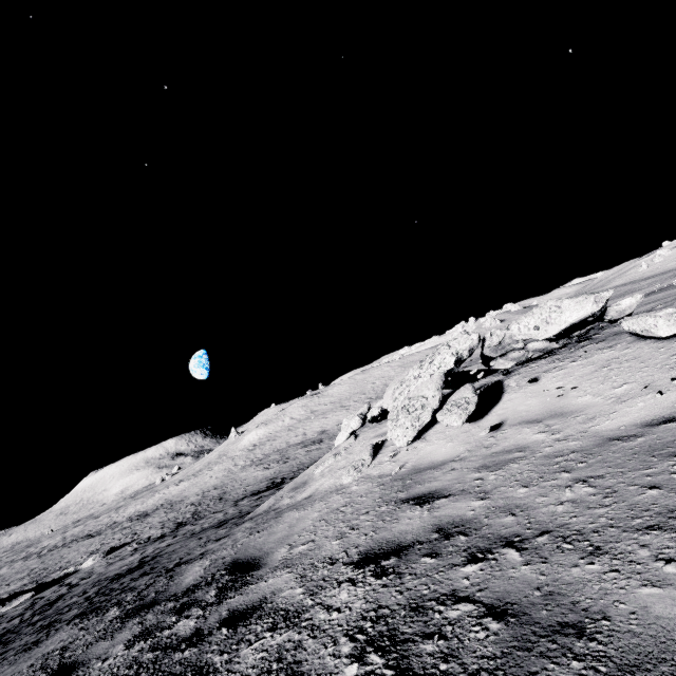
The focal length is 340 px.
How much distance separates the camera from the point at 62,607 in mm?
9688

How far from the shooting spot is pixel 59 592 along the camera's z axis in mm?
17797

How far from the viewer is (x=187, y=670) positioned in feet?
8.00

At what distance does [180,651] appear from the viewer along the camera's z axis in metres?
2.79

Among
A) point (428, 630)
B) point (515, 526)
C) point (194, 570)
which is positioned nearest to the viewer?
point (428, 630)

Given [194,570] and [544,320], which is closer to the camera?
[194,570]

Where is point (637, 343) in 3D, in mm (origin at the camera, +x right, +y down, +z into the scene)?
(4385, 85, 4949)

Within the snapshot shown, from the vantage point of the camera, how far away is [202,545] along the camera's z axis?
26.2 feet

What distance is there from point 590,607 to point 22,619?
1827 centimetres

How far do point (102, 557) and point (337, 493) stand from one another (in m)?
35.5

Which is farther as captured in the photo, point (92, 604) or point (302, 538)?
point (92, 604)

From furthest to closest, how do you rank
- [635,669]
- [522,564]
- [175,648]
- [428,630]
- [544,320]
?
1. [544,320]
2. [175,648]
3. [522,564]
4. [428,630]
5. [635,669]

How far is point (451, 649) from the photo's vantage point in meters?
1.54

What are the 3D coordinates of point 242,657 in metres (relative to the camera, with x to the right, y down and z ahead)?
(-0.64, 2.13, 2.25)

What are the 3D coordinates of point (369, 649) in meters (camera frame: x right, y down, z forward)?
(0.16, 1.61, 1.75)

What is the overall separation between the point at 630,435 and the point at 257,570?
399 centimetres

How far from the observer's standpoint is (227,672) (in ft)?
7.12

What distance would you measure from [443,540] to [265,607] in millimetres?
1580

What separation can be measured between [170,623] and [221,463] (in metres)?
73.0

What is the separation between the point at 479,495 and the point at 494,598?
1.42 m

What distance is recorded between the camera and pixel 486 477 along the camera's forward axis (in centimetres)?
343

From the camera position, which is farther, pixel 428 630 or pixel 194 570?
pixel 194 570

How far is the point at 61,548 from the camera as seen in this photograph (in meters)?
53.2
